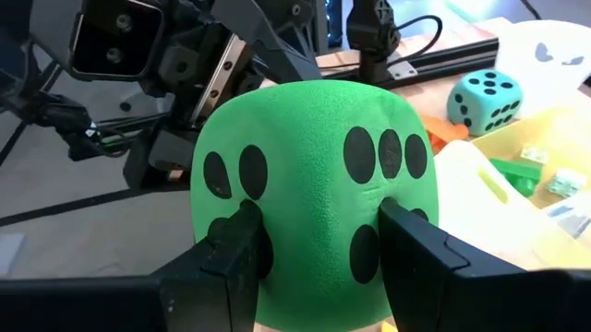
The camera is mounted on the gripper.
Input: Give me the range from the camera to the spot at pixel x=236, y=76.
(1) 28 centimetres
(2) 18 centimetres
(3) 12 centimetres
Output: 2
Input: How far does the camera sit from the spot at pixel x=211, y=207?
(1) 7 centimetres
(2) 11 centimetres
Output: 2
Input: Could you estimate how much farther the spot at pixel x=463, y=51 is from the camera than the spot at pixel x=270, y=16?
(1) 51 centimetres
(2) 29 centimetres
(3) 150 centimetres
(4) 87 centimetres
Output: 1
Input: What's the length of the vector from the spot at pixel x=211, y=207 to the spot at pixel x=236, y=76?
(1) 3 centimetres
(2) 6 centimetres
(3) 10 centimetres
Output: 3
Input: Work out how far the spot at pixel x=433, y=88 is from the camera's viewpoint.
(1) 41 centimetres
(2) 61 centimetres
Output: 2
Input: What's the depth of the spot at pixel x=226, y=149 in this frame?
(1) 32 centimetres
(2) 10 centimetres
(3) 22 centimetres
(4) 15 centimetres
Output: 2
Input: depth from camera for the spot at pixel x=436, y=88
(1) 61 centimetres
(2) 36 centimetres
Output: 1
